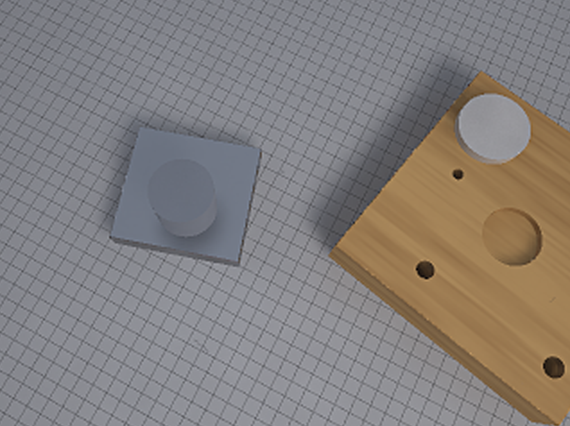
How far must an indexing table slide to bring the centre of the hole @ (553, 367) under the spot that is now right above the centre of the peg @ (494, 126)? 4.8 inches.
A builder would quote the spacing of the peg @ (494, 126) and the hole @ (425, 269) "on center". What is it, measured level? 3.3 inches.
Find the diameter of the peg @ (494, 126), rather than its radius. 1.5 inches.
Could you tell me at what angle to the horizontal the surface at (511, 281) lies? 0°.
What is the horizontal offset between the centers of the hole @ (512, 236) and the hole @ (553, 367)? 2.5 inches.
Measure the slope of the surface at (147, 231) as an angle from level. 0°.
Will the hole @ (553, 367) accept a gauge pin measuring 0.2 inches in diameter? Yes.
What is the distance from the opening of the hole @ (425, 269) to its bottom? 0.7 inches.
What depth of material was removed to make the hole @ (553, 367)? 0.5 inches.
